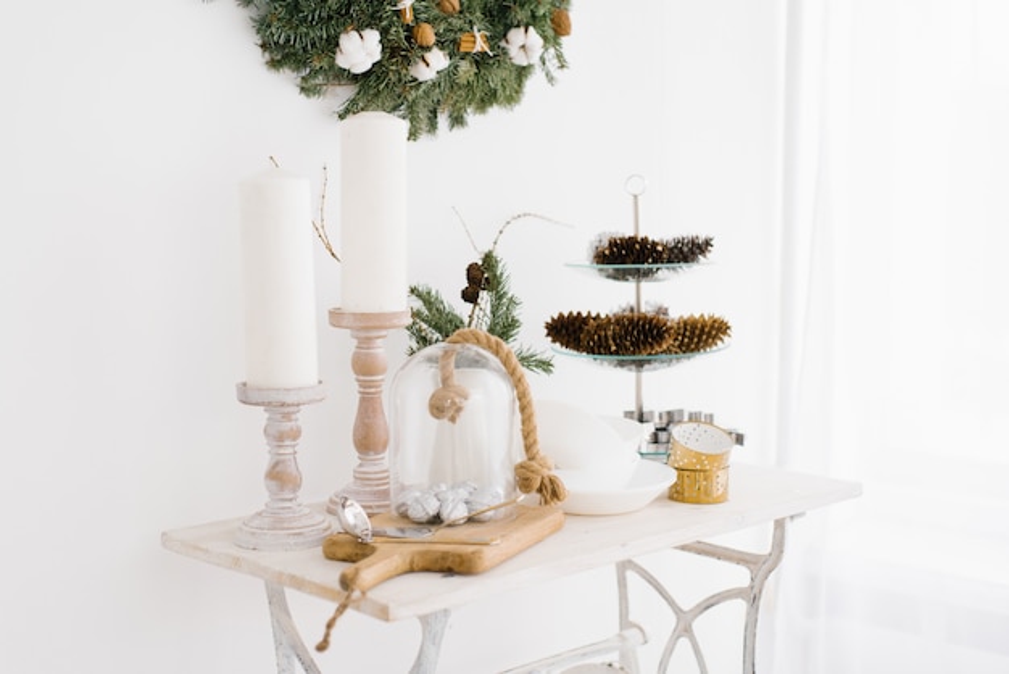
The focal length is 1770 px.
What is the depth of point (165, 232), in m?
1.916
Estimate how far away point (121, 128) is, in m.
1.877
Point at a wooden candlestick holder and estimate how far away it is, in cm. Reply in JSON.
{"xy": [368, 407], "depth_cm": 190.4}
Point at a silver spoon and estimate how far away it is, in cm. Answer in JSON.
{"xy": [418, 532], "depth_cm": 172.0}
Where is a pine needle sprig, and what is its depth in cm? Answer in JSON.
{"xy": [481, 310], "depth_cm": 215.7}
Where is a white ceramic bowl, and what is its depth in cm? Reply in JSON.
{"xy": [616, 495], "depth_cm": 188.1}
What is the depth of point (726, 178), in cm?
268.3
